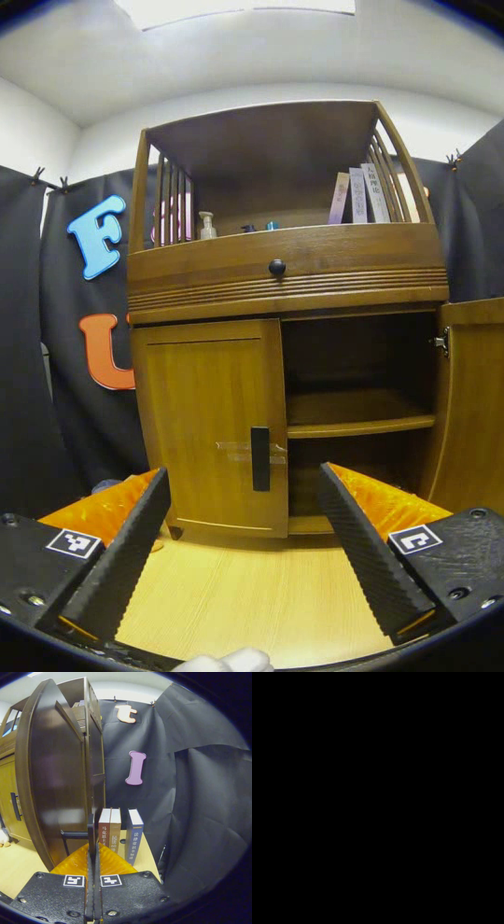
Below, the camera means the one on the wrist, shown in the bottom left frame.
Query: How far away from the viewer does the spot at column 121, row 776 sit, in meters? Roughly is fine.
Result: 0.87 m, roughly.
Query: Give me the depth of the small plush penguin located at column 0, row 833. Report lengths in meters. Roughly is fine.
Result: Roughly 0.32 m from the viewpoint.
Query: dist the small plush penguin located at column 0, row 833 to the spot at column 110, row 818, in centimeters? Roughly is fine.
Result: Roughly 73 cm.
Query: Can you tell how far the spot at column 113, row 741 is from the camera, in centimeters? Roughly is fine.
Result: The spot at column 113, row 741 sits about 79 cm away.
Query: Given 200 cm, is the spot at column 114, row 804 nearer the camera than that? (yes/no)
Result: yes
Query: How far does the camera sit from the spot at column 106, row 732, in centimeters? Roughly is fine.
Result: About 76 cm from the camera.
